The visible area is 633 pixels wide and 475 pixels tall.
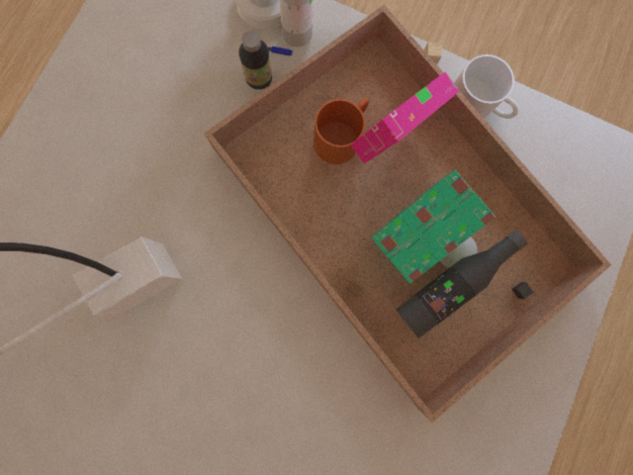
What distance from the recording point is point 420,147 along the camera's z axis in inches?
30.62

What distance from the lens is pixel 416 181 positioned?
76.8 cm

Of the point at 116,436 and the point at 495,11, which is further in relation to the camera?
the point at 495,11

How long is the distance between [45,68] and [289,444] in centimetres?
82.8

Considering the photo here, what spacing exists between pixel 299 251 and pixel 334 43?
377mm

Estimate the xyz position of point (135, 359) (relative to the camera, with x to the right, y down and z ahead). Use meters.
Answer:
(-0.316, 0.213, 0.710)

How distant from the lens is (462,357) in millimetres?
725

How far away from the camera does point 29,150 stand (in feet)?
2.481

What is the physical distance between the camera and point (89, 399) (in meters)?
0.699

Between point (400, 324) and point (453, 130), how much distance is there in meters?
0.383

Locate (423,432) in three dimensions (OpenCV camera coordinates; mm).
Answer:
(186, 339, 708)

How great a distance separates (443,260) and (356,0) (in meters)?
1.323

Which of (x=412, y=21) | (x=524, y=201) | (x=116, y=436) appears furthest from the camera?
(x=412, y=21)

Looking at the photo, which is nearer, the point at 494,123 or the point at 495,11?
the point at 494,123

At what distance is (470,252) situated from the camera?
0.687 metres

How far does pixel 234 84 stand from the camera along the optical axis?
30.98 inches

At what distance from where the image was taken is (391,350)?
72.3 cm
